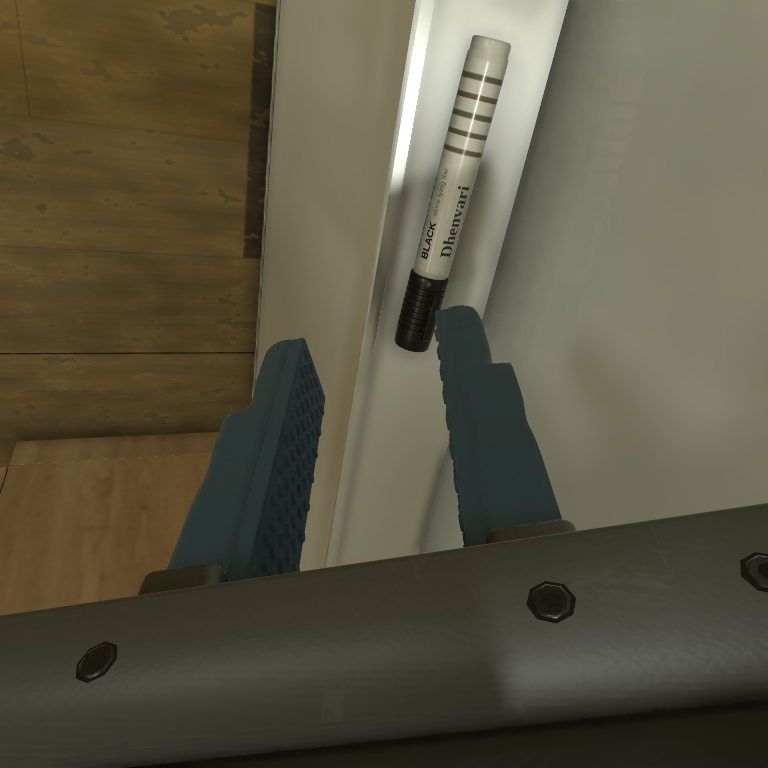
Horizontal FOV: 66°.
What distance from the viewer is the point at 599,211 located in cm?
23.0

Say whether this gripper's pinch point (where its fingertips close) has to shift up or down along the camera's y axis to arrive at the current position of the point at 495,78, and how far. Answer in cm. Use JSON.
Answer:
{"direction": "up", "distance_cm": 11.4}

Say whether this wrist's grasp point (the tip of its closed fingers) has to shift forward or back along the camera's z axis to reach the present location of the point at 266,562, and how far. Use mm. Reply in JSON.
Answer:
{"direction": "back", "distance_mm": 58}

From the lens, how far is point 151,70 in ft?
2.796

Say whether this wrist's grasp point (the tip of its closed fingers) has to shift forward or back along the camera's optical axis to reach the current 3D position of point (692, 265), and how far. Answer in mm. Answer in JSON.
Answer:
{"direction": "forward", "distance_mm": 36}

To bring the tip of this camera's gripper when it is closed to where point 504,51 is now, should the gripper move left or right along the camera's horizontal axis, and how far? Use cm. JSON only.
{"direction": "right", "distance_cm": 4.9}

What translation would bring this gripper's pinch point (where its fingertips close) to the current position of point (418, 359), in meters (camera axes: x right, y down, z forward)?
(0.020, -0.006, 0.165)

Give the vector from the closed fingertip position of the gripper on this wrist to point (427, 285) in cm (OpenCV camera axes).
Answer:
(2.2, -3.9, 12.2)

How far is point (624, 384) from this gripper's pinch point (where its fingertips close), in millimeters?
112

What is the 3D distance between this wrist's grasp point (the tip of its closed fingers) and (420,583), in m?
0.094

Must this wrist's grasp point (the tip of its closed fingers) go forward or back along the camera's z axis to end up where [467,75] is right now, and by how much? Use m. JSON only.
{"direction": "forward", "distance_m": 0.084}

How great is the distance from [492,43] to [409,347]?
0.437ft

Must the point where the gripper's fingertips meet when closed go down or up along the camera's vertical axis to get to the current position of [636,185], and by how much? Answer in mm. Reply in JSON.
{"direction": "up", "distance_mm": 64}

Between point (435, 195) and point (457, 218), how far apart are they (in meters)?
0.014

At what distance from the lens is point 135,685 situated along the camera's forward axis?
0.063m

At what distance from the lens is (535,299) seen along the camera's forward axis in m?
0.271

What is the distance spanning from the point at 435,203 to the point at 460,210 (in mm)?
11

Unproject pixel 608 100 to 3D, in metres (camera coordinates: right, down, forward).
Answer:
(0.085, -0.107, 0.224)

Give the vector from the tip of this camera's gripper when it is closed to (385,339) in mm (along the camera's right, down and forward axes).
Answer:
(2, -16, 152)

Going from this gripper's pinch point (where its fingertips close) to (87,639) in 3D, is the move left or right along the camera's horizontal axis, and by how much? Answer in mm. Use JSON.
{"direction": "left", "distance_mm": 33}
